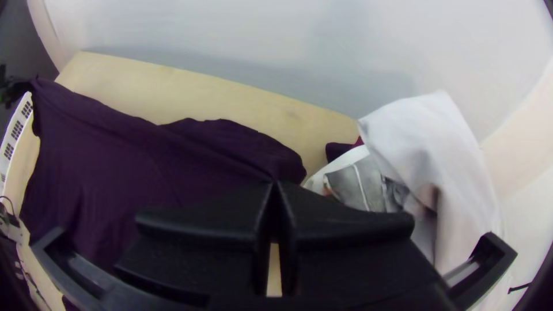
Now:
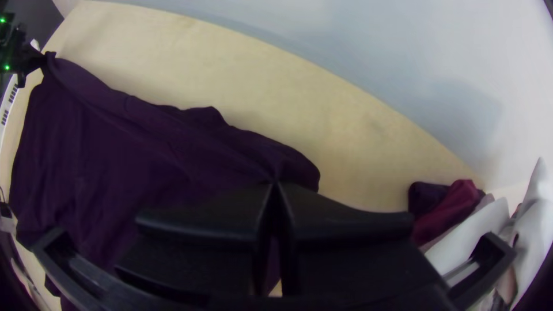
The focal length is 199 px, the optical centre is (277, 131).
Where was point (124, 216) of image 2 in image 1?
[123, 184]
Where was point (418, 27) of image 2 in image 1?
[298, 39]
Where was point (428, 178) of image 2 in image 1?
[338, 141]
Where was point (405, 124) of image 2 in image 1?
[310, 107]
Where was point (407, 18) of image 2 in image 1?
[289, 36]
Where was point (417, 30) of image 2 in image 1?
[299, 41]
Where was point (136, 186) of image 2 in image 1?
[132, 163]
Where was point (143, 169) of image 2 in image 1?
[137, 152]
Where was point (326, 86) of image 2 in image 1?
[246, 94]
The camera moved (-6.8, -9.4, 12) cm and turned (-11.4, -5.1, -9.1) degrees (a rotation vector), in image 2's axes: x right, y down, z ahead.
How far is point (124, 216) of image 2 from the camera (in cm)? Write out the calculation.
Same point in image 1: (123, 184)
Lens distortion: too large to triangulate
Depth: about 14.8 cm
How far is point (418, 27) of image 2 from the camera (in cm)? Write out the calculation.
Same point in image 1: (298, 39)
Lens distortion: too large to triangulate
Depth: about 16.3 cm
